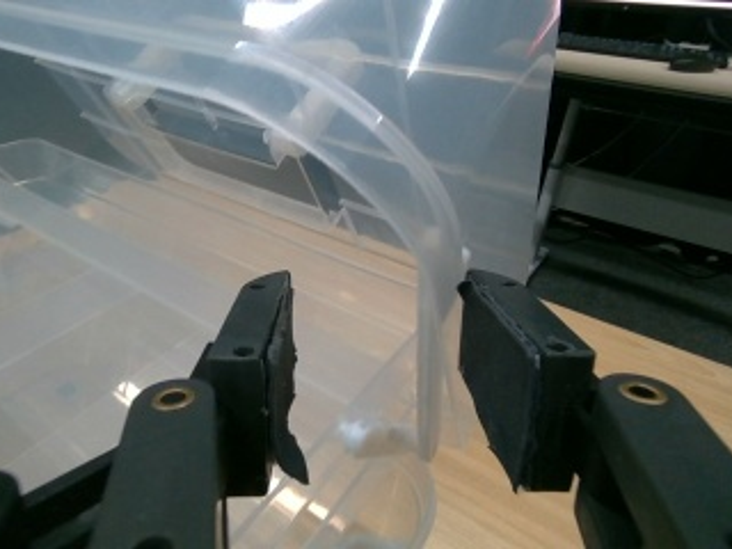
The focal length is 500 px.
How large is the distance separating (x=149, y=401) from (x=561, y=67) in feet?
3.97

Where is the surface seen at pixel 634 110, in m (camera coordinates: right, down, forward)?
(0.539, -0.329, 1.026)

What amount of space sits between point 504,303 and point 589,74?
113.7 cm

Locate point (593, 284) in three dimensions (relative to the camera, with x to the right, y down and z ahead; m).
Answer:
(0.787, 0.036, 1.769)

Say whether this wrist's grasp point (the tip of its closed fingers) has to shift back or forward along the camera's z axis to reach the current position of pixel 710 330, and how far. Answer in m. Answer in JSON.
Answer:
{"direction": "forward", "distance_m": 1.475}

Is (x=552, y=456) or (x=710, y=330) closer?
(x=552, y=456)

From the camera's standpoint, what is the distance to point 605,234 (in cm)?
202.2

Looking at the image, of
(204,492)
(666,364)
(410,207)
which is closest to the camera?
(204,492)

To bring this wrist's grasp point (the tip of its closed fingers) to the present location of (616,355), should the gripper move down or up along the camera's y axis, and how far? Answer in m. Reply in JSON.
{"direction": "down", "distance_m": 0.065}

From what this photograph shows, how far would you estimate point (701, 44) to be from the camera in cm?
134.2

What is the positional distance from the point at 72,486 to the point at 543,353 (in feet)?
0.21

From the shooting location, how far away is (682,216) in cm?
153.8

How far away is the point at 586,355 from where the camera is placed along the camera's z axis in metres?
0.07

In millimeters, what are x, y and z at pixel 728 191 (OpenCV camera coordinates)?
(1230, -284, 1752)

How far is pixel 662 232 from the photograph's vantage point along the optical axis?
5.203ft

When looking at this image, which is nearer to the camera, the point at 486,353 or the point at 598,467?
the point at 598,467

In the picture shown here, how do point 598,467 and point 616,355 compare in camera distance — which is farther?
point 616,355

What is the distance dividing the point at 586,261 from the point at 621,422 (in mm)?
1989

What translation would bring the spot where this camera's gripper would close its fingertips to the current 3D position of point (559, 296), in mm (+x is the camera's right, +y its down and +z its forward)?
(640, 66, 1584)

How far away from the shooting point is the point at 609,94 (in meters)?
1.03

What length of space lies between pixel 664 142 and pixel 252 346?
2.04 m

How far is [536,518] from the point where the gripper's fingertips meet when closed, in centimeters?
26.5

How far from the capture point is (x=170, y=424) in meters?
0.06

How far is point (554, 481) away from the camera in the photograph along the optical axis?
3.01 inches

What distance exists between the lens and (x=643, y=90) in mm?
1007

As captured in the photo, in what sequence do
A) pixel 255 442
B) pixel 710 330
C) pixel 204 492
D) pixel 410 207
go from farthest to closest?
pixel 710 330
pixel 410 207
pixel 255 442
pixel 204 492

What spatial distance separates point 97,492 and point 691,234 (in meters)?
1.80
